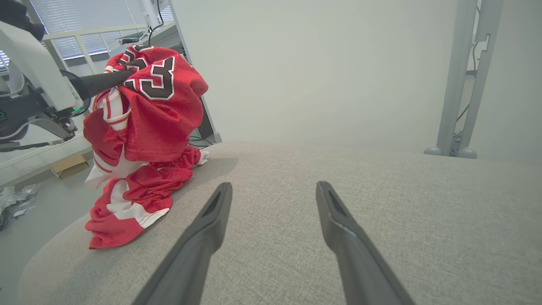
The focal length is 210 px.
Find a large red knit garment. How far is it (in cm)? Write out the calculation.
Location: (145, 115)
Endpoints: (134, 237), (150, 46)
Span in the image = √((150 - 134)² + (237 - 46)²) = 192 px
Real span ≈ 26.2 cm
Depth = focal length · real span / span in the image = 210 · 26.2 / 192 = 28.7 cm
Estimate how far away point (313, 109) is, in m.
0.716
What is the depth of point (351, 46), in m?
0.556
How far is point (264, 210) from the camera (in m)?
0.255
